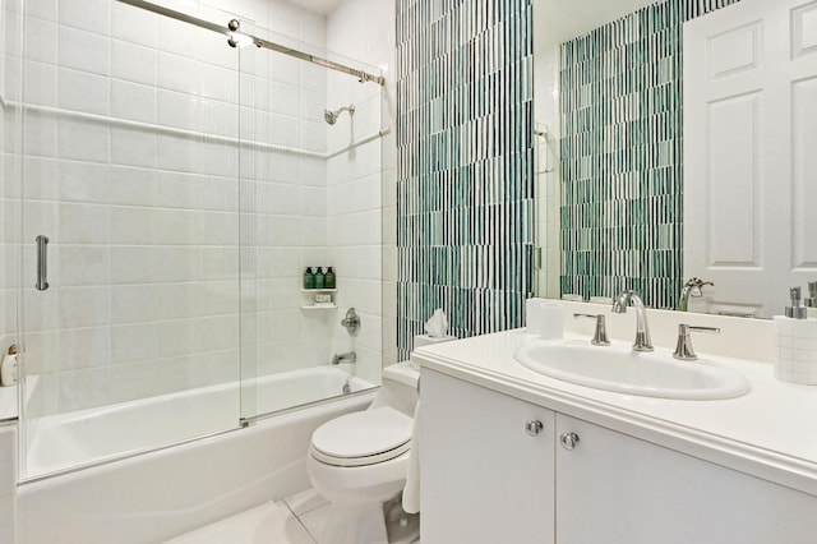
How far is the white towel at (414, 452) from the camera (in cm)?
113.1
